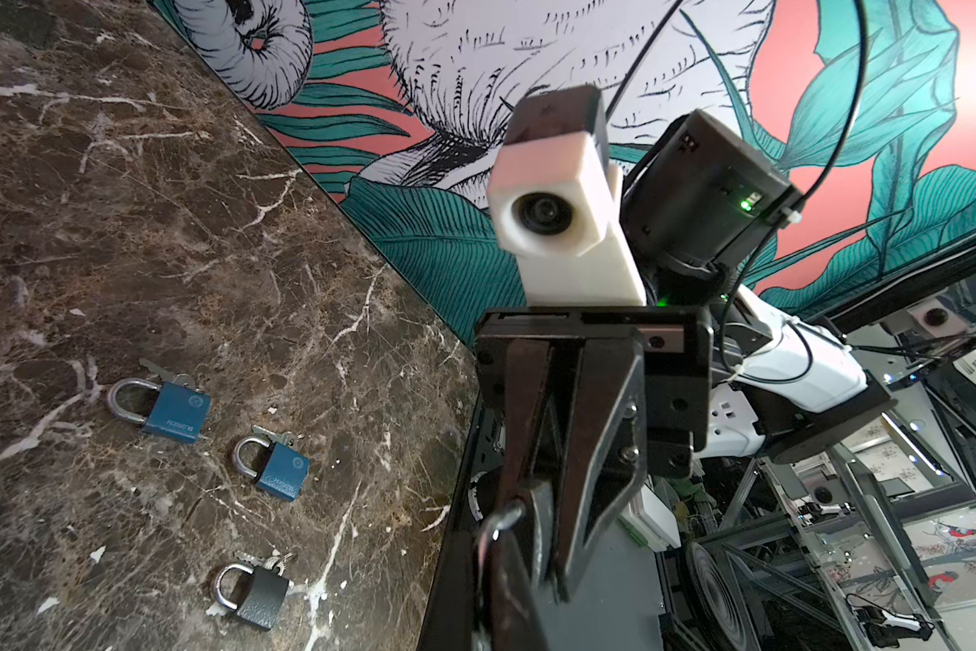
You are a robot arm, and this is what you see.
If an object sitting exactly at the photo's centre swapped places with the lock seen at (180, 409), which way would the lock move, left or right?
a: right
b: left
a

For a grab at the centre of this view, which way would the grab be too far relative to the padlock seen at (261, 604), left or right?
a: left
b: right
b

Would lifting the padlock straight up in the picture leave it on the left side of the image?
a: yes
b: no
a

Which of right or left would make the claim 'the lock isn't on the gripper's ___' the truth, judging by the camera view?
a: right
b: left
a

